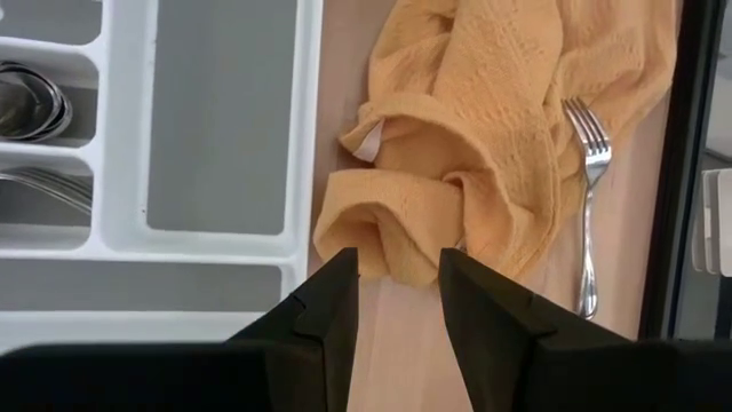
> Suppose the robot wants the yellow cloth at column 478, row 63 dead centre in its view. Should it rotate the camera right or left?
Right
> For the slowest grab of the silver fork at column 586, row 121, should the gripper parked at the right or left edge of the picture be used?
Left
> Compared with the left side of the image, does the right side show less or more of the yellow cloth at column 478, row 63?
More
